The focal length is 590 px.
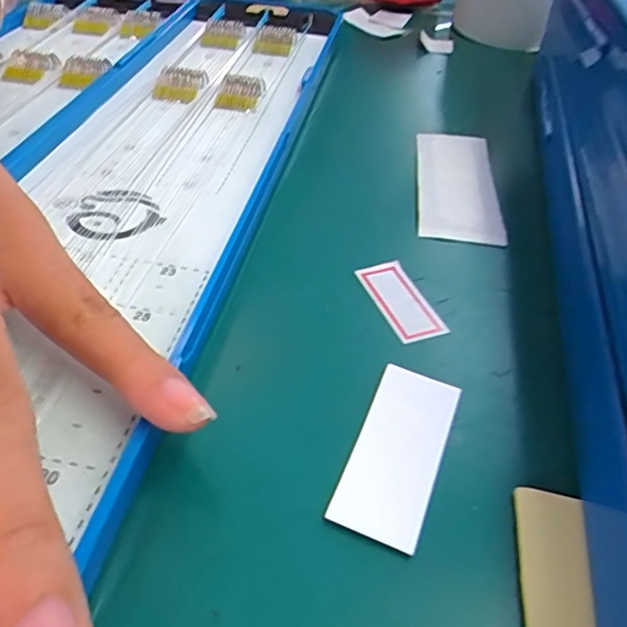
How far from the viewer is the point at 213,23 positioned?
0.334 metres

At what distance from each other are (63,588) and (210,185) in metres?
0.152

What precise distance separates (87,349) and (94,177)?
4.22 inches

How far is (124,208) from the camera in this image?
0.199 meters

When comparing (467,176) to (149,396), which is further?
(467,176)

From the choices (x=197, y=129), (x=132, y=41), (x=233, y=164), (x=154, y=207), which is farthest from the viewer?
(x=132, y=41)

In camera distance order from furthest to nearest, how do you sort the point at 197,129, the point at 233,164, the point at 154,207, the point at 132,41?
the point at 132,41 → the point at 197,129 → the point at 233,164 → the point at 154,207

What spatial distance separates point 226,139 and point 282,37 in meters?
0.119

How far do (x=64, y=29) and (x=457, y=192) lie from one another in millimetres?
246

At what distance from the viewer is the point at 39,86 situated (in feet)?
0.889

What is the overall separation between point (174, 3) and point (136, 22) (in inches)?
1.42

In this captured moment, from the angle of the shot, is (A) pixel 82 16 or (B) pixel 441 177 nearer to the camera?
(B) pixel 441 177

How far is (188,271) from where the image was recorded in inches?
6.93

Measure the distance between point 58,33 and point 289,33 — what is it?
129 mm

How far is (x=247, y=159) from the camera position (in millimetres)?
229

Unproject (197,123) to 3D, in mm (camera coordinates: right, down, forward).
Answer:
(-51, -83, 257)

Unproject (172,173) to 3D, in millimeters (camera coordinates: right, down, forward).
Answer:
(-52, -52, 218)

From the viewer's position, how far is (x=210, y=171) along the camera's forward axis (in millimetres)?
222

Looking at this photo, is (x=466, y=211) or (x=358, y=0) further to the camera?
(x=358, y=0)

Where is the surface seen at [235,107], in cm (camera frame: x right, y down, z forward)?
(-3.5, -9.3, 26.5)

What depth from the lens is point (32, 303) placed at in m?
0.129

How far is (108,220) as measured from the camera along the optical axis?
0.192 m

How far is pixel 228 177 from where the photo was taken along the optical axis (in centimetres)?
21.9
